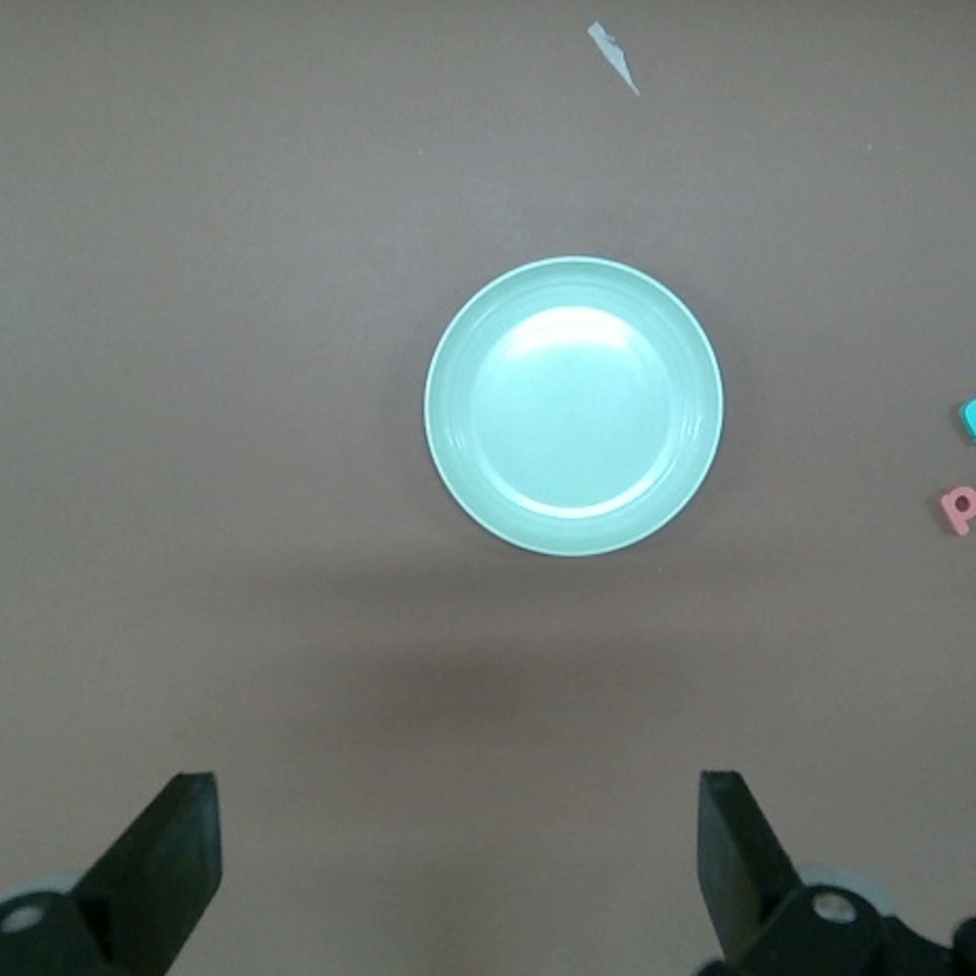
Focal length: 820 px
[request] How far should the hand move laterally to line up with the pale mint-green round plate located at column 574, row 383?
[reply] Just about 0.052 m right.
[request] I want to point straight at the pale mint-green round plate. In my camera view, up or down?
[reply] Up, in its own frame.
[request] What is the forward (approach-axis) distance from the jaw tips to the pale mint-green round plate?
[reply] That'd be 0.404 m.
